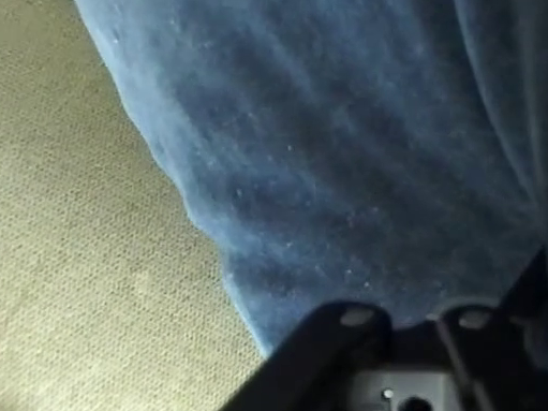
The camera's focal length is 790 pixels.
Find the depth of the point at x=513, y=327.
Answer: 117 millimeters
am i right that the point at x=11, y=11 is further from camera than the point at x=434, y=408
Answer: yes
If I'm looking through this camera, how far away is the point at x=439, y=322?
Answer: 122 millimeters
Depth of the point at x=38, y=307 from the viewer?
Answer: 511 millimeters
What depth does the camera see the point at x=73, y=148 at?
Answer: 539 millimeters
